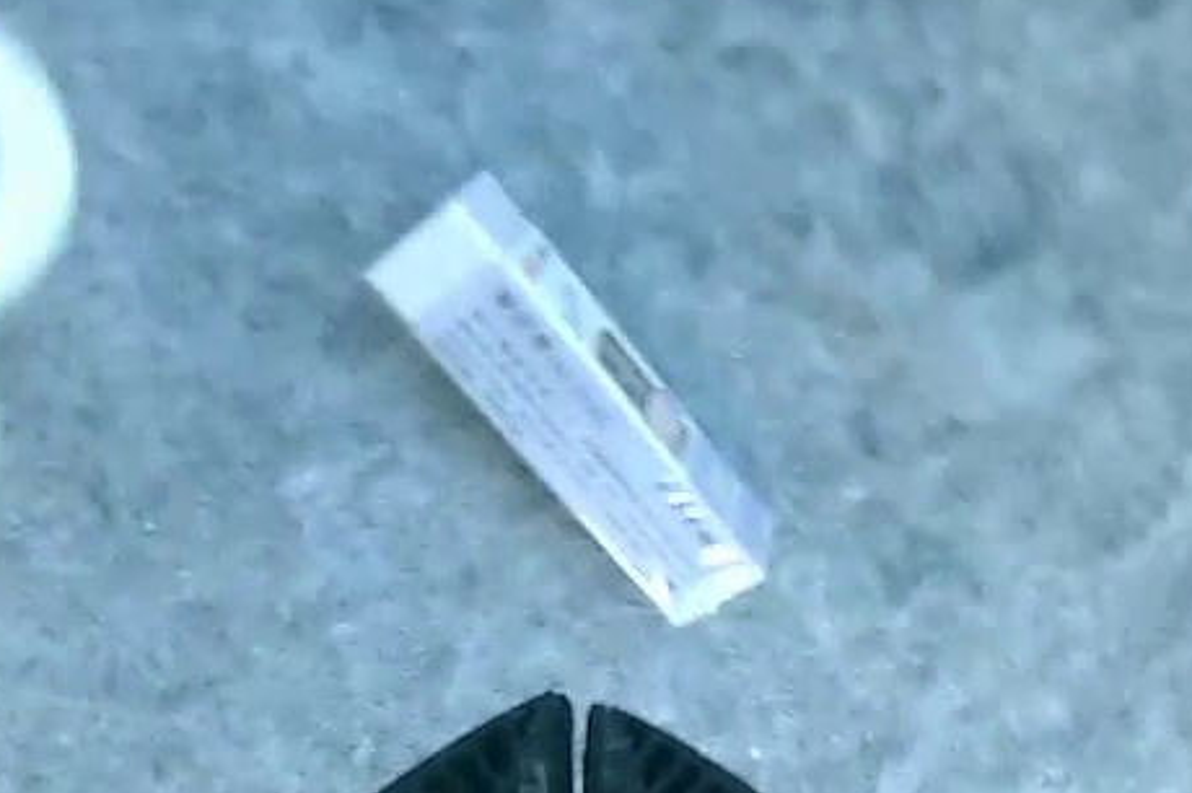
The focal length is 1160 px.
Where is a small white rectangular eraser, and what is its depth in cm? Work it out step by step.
Position in the image: (576, 431)
Endpoints: (422, 222), (745, 590)
Apparent span = √((745 − 422)² + (590 − 222)²) = 490 px
Physical span ≈ 6.2 cm
Depth = focal length × physical span ÷ apparent span = 1160 × 6.2 ÷ 490 = 14.7 cm
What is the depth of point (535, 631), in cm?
17.6
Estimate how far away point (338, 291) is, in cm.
15.3
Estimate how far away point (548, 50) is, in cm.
13.9
